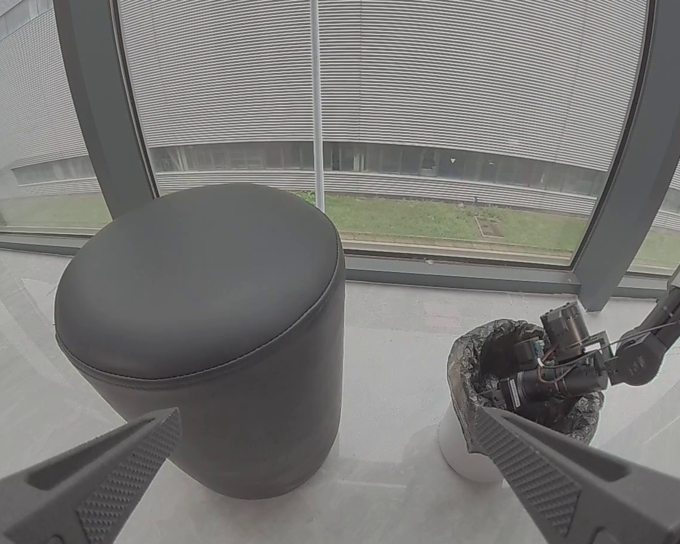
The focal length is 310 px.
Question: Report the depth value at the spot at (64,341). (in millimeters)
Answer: 195

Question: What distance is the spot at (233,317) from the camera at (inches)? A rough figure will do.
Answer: 9

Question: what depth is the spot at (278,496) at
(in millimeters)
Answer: 469

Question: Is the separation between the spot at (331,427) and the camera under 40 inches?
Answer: yes

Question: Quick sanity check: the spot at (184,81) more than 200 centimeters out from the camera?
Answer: no

